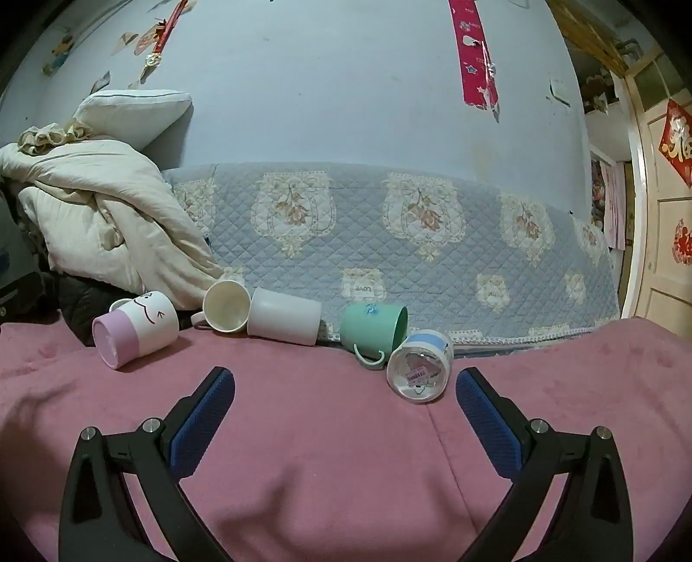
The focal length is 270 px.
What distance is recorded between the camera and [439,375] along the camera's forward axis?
1.010ft

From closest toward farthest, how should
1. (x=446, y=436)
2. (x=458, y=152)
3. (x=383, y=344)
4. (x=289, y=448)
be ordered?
1. (x=289, y=448)
2. (x=446, y=436)
3. (x=383, y=344)
4. (x=458, y=152)

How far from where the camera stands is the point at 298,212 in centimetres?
55.8

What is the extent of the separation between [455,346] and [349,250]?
287 mm

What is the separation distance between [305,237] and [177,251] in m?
0.27

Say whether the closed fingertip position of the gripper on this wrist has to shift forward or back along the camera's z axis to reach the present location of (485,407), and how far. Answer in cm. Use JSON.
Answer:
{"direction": "back", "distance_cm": 4.9}

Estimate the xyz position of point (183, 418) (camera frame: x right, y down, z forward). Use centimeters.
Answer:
(-5.4, 4.2, 6.9)

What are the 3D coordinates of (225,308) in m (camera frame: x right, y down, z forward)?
(-0.192, 0.027, 0.397)

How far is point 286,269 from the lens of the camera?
54.6cm

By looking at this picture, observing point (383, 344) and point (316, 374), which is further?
point (383, 344)

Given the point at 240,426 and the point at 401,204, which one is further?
the point at 401,204

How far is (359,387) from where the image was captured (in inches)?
12.55

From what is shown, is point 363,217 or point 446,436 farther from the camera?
point 363,217

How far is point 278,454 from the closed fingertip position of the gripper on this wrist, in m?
0.13

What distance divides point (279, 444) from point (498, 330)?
484mm

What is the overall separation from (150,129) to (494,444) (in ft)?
2.94

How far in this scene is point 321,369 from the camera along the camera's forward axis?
0.35 meters

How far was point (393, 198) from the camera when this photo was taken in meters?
0.55

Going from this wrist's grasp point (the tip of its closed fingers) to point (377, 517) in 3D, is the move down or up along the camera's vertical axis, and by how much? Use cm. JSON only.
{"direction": "down", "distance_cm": 12.1}

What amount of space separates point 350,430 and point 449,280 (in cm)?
40.0

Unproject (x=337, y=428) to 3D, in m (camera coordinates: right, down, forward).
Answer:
(-0.008, 0.133, 0.236)

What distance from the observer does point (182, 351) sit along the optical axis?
305 mm

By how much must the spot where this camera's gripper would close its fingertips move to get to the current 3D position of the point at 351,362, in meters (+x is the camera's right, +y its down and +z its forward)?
(0.009, 0.067, 0.253)

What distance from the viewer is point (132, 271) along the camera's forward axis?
0.31 m

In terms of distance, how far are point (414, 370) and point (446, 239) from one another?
1.109 ft

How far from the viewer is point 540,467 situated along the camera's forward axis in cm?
4.5

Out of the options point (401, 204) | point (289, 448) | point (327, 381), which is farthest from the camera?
point (401, 204)
